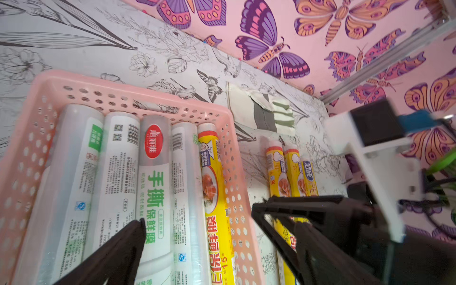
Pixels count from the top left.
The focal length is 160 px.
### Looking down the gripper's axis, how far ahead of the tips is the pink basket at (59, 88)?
132 millimeters in the pointing direction.

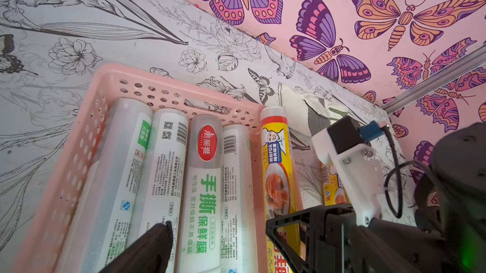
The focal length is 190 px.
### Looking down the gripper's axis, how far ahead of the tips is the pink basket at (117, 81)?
156 millimeters in the pointing direction.

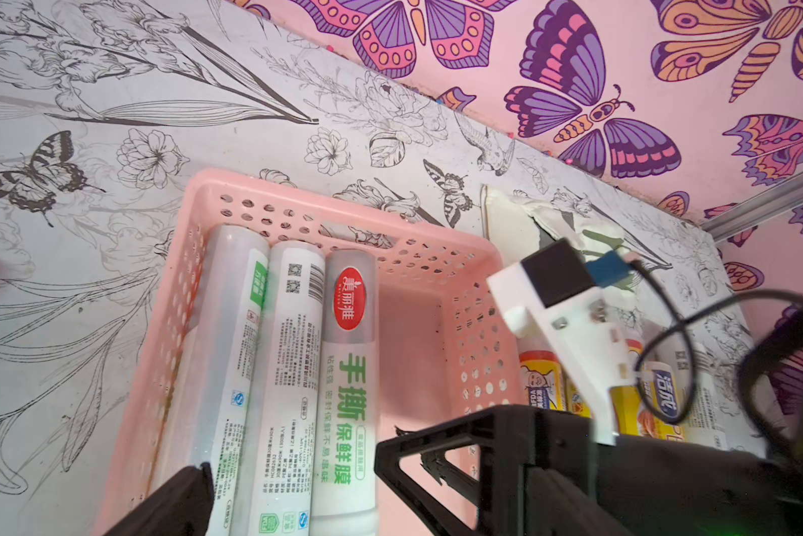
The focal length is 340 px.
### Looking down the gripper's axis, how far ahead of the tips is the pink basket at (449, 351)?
215 millimeters in the pointing direction.

